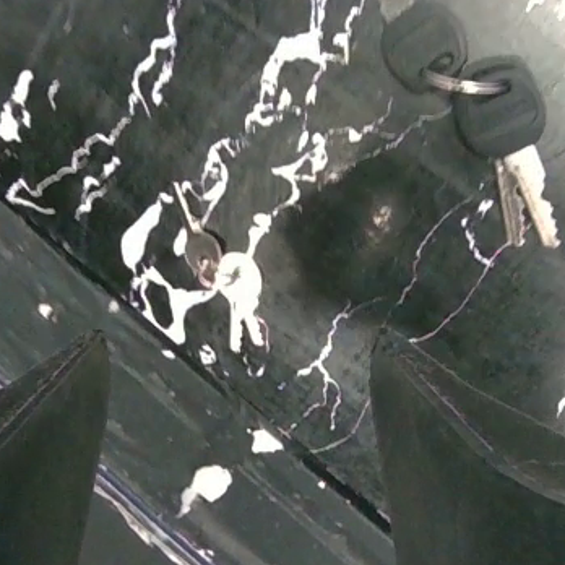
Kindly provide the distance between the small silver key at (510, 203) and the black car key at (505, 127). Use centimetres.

2.5

